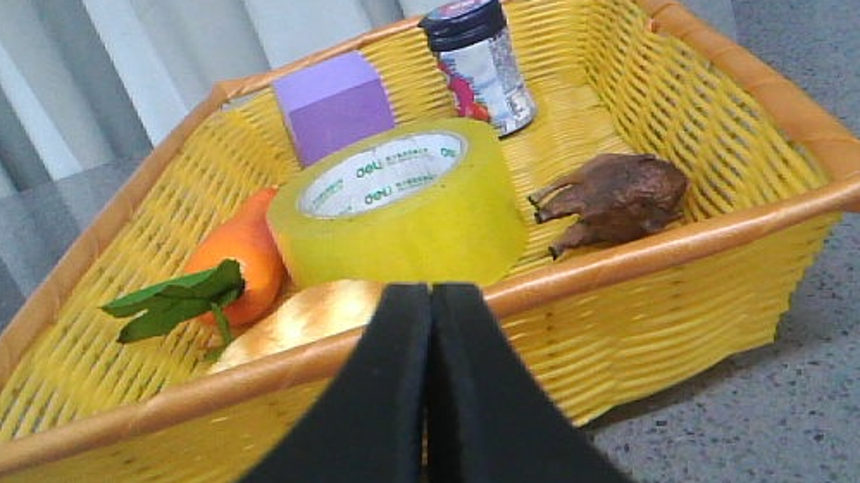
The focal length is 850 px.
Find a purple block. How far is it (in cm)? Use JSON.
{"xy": [335, 104], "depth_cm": 48.3}
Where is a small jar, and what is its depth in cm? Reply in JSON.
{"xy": [469, 31], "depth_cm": 47.2}
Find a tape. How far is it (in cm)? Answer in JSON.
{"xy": [411, 204], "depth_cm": 33.8}
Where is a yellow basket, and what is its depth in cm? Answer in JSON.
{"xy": [93, 428], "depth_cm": 23.0}
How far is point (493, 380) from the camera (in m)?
0.09
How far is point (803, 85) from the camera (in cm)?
44.6
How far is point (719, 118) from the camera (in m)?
0.33
